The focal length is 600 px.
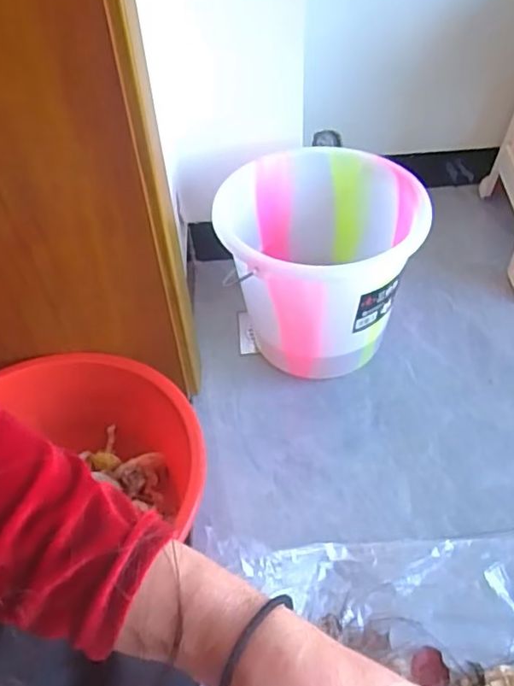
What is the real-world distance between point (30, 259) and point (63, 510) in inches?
20.35

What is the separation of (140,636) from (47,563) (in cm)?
5.0

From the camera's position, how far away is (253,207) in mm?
954

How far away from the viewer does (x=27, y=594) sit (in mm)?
262

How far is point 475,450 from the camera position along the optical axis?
0.855m

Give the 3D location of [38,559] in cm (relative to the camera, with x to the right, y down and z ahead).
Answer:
(-9.1, 9.0, 26.2)

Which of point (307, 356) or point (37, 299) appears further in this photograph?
point (307, 356)

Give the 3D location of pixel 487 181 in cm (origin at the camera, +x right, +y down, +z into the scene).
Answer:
(50.0, -35.1, 125.1)

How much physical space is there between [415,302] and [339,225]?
0.732 ft

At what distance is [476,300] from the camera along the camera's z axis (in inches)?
42.01

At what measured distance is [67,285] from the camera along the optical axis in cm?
75.5

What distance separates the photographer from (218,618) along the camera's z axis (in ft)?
0.840

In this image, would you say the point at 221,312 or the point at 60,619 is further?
the point at 221,312

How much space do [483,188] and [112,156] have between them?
0.914 m

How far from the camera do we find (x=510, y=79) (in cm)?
134.6

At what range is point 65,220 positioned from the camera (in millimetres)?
683

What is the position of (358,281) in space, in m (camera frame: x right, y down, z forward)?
(0.131, -0.080, 0.760)

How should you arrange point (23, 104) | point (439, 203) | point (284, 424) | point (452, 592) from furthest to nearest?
1. point (439, 203)
2. point (284, 424)
3. point (452, 592)
4. point (23, 104)

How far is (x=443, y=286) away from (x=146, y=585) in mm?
937

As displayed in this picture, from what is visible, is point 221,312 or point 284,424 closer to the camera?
point 284,424

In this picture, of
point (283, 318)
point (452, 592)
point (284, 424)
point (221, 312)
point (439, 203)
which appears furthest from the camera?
point (439, 203)

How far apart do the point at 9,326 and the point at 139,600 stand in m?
0.603

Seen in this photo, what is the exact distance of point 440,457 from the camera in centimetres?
85.7
